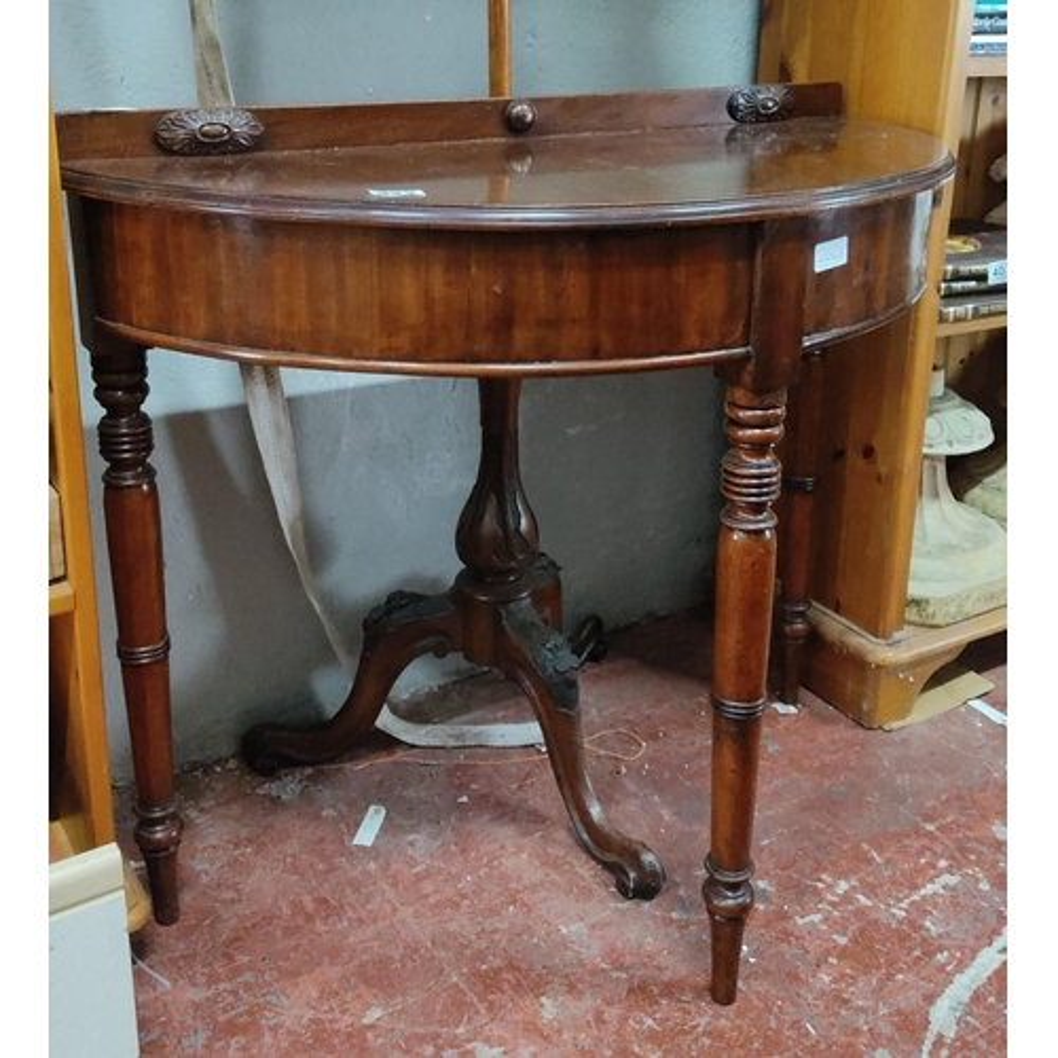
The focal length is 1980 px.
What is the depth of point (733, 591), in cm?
194.8
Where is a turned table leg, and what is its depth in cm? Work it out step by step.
Pixel: (741, 665)
Opposite edges: (724, 1004), (754, 394)
Span in the image = √((754 − 724)² + (1004 − 394)²) = 611 px
Real span ≈ 60.8 cm
Depth = focal length × real span / span in the image = 1980 × 60.8 / 611 = 197.0 cm
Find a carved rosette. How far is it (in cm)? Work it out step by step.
Pixel: (208, 132)
Opposite edges: (155, 132), (263, 130)
Span in the image = √((263 − 155)² + (132 − 130)²) = 108 px
Real span ≈ 10.8 cm
Depth = focal length × real span / span in the image = 1980 × 10.8 / 108 = 198.0 cm
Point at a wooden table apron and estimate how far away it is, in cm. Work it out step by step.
Pixel: (498, 314)
Opposite edges: (92, 352), (917, 295)
Span in the image = √((917 − 92)² + (352 − 295)²) = 827 px
Real span ≈ 77.6 cm
Depth = focal length × real span / span in the image = 1980 × 77.6 / 827 = 185.8 cm
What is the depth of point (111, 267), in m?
1.892
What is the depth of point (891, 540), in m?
2.538
